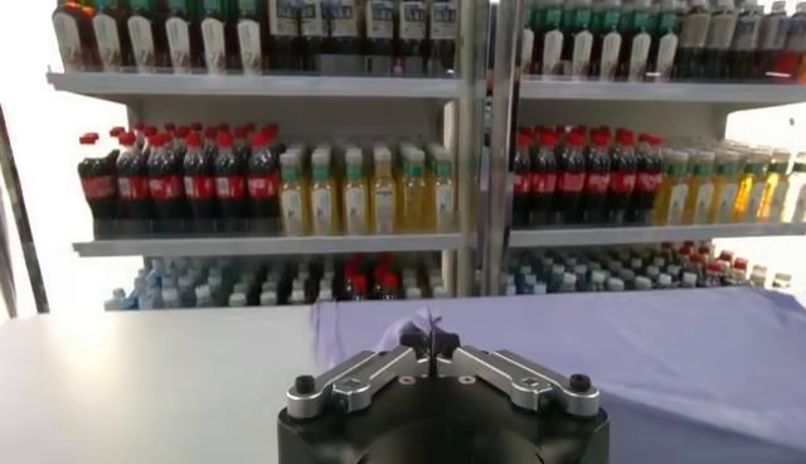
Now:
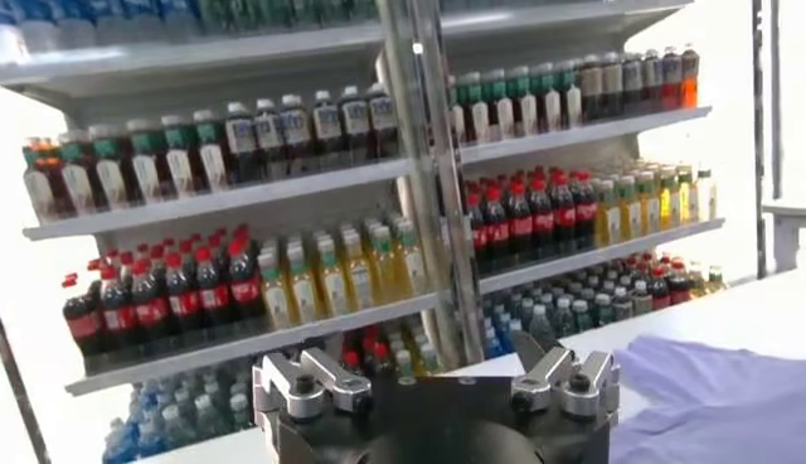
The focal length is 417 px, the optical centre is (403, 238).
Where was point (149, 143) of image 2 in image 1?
[185, 5]
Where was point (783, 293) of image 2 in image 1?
out of view
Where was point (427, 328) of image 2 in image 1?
[445, 270]
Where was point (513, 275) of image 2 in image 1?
[549, 234]
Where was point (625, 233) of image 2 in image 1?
[687, 217]
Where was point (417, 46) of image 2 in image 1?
out of view
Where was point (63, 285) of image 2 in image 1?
[81, 141]
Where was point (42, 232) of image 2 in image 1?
[65, 81]
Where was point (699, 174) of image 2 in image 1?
[795, 167]
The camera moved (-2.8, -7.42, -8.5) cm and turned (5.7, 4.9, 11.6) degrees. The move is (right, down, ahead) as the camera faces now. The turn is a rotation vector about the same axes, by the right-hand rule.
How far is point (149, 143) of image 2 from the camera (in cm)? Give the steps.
Match in image 1: (185, 5)
Lens distortion: small
With the camera's turn undone = (185, 5) rotated by (-5.7, -4.9, -11.6) degrees = (109, 97)
Shift in y = 97 - 143 = -46 px
Pixels from centre = 97 - 238 = -141 px
Depth = (focal length · move down - pixels from centre · move ahead) / shift = (417 · (-7.42) - (-141) · (-8.5)) / (-46) = (-3094.14 - 1198.5) / (-46) = -4292.64 / (-46) = 93.3 cm
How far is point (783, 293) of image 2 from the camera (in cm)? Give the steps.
Match in image 1: out of view, so can't triangulate
Depth ≈ 64.1 cm
